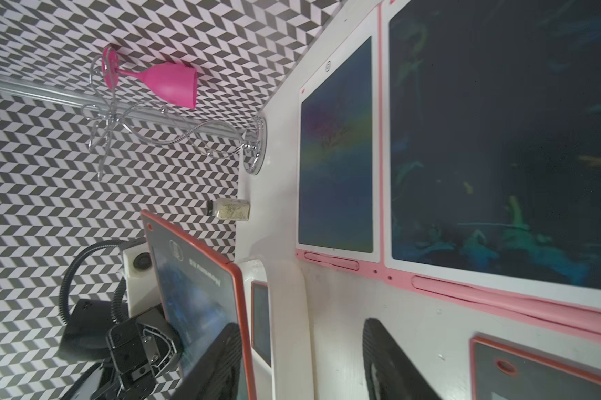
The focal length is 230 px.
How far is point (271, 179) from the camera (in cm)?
52.3
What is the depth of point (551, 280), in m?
0.129
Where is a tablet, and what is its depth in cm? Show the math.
Position in the image: (338, 233)
Edge pixels: (338, 47), (338, 266)
Apparent span = 266 - 47 = 219 px
Physical span ≈ 27.9 cm
Depth = focal length * physical span / apparent span = 230 * 27.9 / 219 = 29.3 cm
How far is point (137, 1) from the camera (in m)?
0.336
